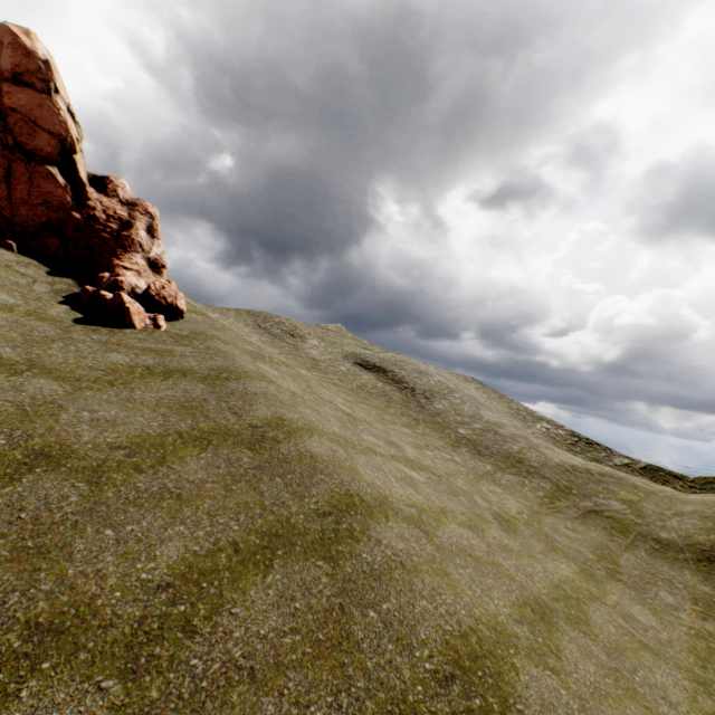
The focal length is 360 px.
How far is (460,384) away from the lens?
42.4 meters

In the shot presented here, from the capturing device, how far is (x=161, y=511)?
6.16 m

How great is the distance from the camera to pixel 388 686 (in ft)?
15.7

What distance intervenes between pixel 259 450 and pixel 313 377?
60.3 feet

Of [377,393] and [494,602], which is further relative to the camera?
[377,393]

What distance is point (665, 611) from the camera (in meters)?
11.8

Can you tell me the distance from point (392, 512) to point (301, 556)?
2.88 m

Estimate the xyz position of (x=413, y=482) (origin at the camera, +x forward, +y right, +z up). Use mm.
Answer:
(11992, 1893, -4179)

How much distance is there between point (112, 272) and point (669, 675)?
2124 cm

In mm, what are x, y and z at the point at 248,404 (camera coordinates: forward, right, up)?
(10078, -3071, -1339)

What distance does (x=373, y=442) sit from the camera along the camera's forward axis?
542 inches

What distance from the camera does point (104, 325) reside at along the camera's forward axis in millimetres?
11508

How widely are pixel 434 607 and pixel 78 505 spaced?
19.9ft

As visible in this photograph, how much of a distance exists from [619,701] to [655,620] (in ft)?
20.6

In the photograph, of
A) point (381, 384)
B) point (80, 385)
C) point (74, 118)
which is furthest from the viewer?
point (381, 384)

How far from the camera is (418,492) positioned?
1113 centimetres

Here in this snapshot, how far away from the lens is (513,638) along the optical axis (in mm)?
6590

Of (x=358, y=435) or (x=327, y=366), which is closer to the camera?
(x=358, y=435)

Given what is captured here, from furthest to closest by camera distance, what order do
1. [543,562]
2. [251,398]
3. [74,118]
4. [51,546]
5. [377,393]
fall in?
[377,393] > [74,118] > [543,562] > [251,398] > [51,546]

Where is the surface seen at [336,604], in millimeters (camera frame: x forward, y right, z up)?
(5566, -322, -3853)

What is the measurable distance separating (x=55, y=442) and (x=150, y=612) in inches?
152

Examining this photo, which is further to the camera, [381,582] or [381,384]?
[381,384]

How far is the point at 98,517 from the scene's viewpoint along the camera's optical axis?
5.69 meters
